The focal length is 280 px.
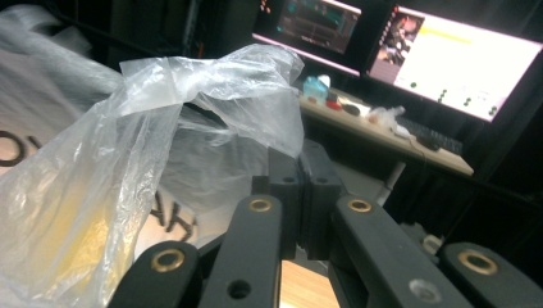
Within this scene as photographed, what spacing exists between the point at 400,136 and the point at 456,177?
261mm

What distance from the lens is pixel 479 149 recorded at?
5.585 feet

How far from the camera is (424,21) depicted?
4.107 ft

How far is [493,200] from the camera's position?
945mm

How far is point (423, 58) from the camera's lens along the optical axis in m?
1.28

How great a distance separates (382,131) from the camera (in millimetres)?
1121

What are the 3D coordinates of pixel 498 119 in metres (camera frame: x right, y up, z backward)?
(0.985, 0.146, -1.194)

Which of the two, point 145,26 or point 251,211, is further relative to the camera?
point 145,26

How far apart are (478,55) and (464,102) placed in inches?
7.72

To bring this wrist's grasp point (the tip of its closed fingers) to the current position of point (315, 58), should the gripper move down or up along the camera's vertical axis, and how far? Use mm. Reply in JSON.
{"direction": "up", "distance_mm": 503}

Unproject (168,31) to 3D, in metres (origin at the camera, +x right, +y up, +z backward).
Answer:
(-0.673, 0.801, -1.816)

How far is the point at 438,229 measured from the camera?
6.375 feet

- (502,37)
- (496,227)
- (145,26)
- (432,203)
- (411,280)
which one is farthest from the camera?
(432,203)

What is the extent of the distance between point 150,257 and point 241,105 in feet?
0.24

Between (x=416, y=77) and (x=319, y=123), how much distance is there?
2.143 ft

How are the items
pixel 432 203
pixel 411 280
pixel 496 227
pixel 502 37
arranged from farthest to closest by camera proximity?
pixel 432 203 > pixel 502 37 > pixel 496 227 > pixel 411 280

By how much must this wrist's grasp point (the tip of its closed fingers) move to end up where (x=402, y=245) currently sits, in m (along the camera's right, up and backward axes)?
(0.019, -0.013, 0.054)

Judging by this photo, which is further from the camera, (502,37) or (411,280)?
(502,37)

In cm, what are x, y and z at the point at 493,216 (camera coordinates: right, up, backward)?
(77.4, -21.7, -96.0)

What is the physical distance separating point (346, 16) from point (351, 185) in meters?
0.92

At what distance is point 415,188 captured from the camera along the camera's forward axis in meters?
1.87

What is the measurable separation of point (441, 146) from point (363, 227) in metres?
1.29

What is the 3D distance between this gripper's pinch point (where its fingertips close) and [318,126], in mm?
912

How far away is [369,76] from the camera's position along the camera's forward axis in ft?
4.64

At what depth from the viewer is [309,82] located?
49.31 inches

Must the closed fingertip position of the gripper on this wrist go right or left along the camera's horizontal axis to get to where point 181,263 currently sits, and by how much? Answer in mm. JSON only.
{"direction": "left", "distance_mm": 27}

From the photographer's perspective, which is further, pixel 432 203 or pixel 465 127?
pixel 432 203
